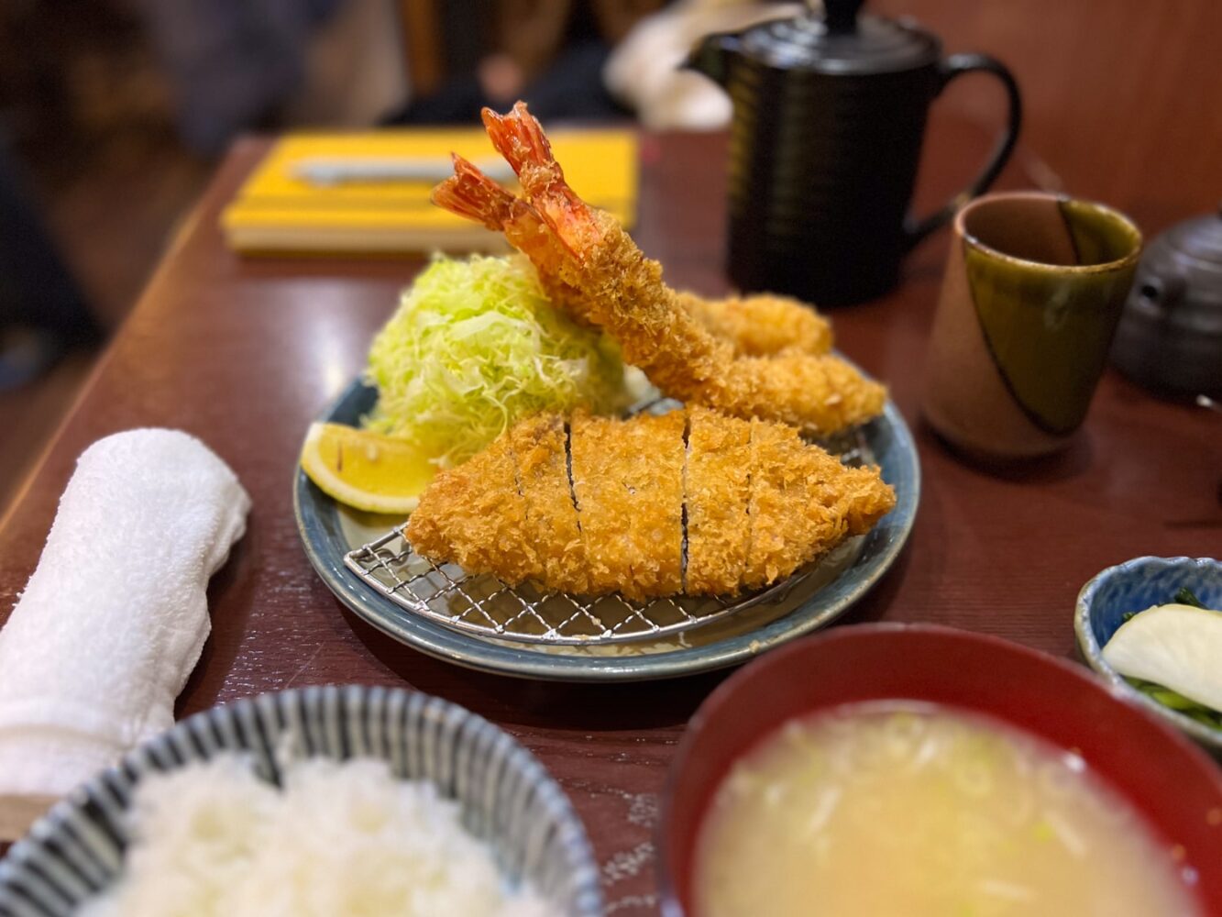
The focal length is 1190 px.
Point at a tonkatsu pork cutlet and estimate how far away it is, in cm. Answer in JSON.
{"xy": [645, 504], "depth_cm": 41.5}
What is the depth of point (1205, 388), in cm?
51.6
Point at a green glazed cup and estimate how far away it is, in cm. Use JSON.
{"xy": [1027, 322], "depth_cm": 44.9}
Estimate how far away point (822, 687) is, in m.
0.338
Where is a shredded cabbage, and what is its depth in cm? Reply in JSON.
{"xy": [483, 359], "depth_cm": 46.6}
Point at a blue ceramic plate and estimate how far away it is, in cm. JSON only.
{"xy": [616, 660], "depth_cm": 38.1}
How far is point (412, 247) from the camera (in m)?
0.652
